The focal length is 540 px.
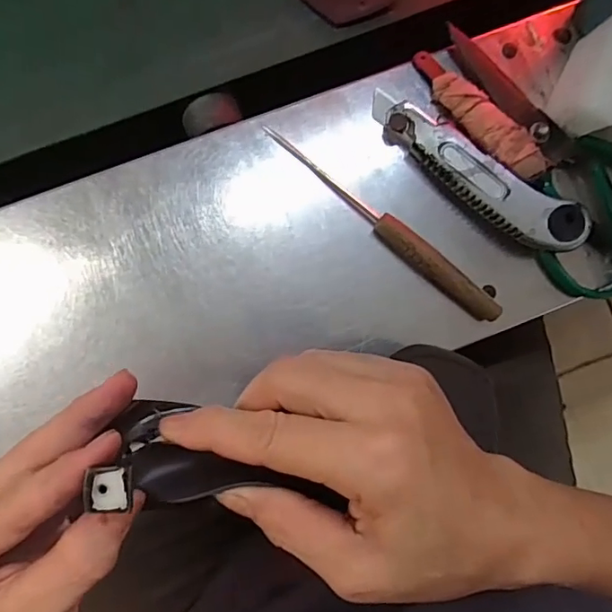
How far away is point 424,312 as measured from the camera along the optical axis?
0.359 m

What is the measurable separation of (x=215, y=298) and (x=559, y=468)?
340 millimetres

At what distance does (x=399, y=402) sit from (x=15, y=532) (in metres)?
0.148

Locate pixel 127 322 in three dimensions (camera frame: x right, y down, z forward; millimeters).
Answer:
(-116, 11, 350)

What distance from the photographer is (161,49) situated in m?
0.379

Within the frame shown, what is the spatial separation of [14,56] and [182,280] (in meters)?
0.202

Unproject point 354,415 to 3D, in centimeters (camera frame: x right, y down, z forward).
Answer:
(1.8, 4.0, 19.8)

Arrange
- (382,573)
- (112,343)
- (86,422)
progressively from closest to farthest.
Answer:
(382,573) < (86,422) < (112,343)

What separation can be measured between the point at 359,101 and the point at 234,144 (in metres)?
0.091

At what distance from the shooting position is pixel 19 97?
37.7cm

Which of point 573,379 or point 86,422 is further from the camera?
point 573,379

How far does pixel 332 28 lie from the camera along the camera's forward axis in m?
0.393

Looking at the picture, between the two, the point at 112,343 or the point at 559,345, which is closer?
the point at 112,343

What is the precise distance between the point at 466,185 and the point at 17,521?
304mm

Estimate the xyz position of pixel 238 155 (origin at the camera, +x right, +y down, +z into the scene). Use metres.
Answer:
(-0.046, -0.101, 0.362)

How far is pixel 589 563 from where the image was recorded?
223 millimetres

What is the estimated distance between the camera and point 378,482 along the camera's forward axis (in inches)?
7.10

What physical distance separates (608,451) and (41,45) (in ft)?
4.466

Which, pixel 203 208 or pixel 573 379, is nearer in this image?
pixel 203 208

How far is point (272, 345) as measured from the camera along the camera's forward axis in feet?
1.172

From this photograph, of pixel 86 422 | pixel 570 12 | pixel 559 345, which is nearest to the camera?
pixel 86 422

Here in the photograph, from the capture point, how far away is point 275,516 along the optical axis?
7.97 inches

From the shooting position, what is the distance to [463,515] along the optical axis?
195mm
